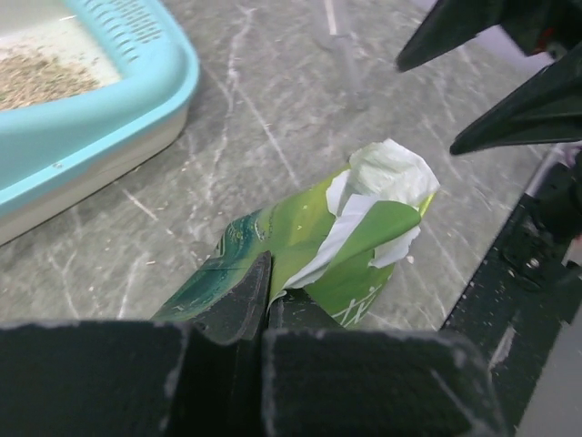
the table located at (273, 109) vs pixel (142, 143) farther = table located at (273, 109)
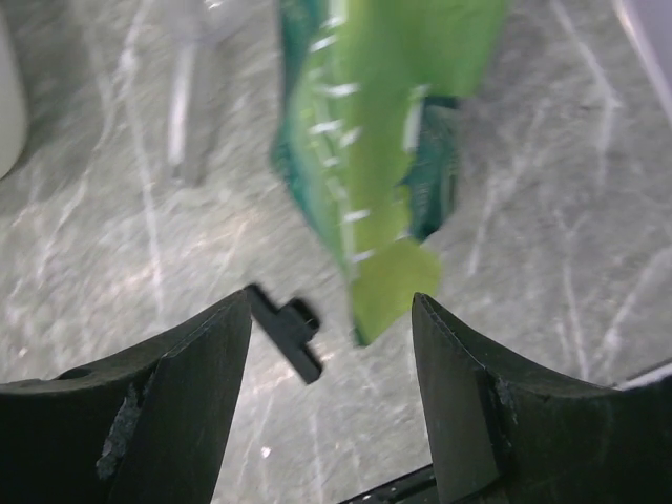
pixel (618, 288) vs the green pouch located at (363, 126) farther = pixel (618, 288)
